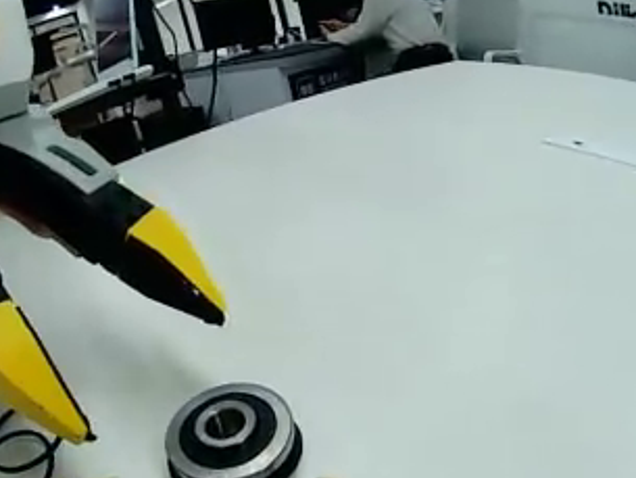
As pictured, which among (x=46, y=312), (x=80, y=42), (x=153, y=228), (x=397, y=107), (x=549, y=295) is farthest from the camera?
(x=80, y=42)

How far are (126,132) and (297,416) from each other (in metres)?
3.389

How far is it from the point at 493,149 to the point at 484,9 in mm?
2041

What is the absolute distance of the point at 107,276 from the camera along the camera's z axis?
267 mm

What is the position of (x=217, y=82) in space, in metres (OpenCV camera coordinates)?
(-0.507, -0.860, 2.262)

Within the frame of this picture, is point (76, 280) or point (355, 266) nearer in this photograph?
point (355, 266)

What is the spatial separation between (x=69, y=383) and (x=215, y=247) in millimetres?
133

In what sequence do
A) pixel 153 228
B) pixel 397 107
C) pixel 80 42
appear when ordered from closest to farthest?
pixel 153 228
pixel 397 107
pixel 80 42

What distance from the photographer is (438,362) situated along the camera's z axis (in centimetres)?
16.7

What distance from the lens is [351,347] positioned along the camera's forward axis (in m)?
0.182

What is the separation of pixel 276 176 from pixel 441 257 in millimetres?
202

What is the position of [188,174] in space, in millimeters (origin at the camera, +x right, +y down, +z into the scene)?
(-135, -70, 453)

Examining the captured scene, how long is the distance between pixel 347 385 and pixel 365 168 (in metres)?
0.248

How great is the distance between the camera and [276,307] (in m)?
0.214

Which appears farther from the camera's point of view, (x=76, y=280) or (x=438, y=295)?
(x=76, y=280)

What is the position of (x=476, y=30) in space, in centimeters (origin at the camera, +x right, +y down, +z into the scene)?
(88.3, -107.0, 202.8)

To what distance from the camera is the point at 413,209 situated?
11.55 inches

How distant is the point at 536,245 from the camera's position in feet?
0.765

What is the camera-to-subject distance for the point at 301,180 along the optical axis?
1.228 ft

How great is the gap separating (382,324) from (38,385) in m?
0.141

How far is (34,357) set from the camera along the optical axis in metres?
0.096

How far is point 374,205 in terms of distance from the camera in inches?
12.15

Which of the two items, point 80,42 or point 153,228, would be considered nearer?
point 153,228
